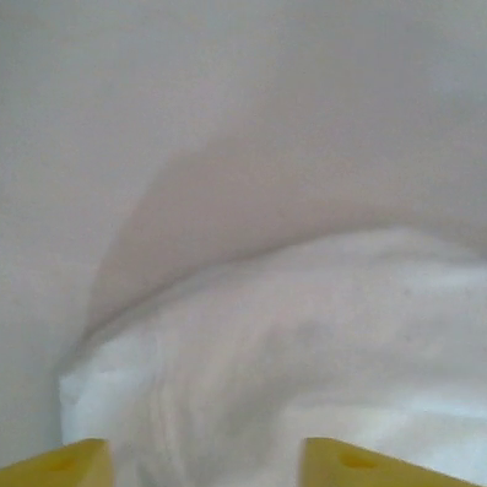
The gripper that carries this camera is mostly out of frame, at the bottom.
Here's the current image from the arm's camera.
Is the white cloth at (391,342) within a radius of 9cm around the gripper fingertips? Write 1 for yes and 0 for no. 0
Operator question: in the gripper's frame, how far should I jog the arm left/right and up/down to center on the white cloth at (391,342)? right 8.9cm, down 5.2cm
